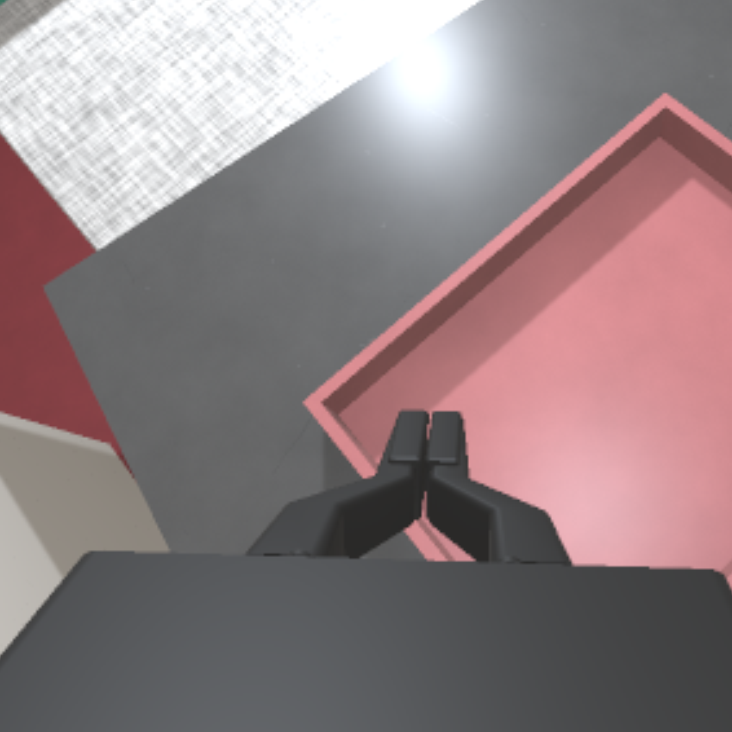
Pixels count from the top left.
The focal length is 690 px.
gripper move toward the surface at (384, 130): 5.8 centimetres to the left; 4.8 centimetres up; 36.3 centimetres forward.
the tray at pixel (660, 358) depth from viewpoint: 41.2 centimetres.
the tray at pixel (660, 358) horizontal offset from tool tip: 12.2 centimetres to the right.
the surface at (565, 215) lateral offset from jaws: 6.9 centimetres to the right.
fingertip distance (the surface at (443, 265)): 28.9 centimetres.
